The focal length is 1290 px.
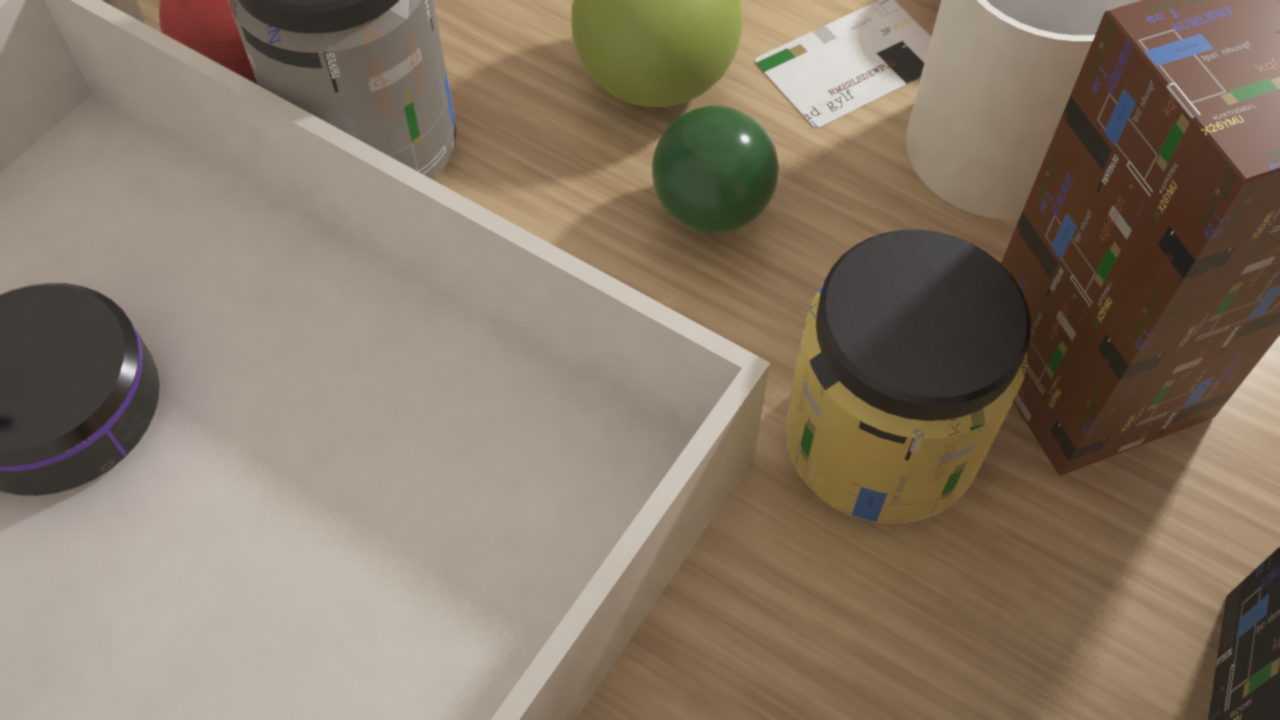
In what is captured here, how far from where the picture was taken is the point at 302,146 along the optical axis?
0.54 m

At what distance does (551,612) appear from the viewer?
1.625 ft

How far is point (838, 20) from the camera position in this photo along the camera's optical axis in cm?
66.3

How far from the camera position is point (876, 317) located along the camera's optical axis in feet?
1.48

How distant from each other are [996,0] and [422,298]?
0.29 metres

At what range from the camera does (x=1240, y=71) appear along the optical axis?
389mm

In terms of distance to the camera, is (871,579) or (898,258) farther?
(871,579)

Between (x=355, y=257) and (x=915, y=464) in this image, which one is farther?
(x=355, y=257)

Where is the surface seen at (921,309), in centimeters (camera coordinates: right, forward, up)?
(9.9, 45.4, 1.8)

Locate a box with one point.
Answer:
[1153,229]

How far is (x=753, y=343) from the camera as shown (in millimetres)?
562

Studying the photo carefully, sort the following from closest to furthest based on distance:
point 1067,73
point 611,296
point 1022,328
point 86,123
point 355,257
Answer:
point 1022,328
point 611,296
point 1067,73
point 355,257
point 86,123

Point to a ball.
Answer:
(715, 169)

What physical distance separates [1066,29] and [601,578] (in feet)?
1.16

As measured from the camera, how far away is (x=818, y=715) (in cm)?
47.8

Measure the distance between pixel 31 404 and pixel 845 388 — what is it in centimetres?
31.3

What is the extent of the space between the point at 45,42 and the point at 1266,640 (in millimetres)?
566

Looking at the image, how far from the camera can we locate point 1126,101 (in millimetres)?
407

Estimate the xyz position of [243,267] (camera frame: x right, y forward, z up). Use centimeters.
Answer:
(-17.8, 57.9, 4.2)
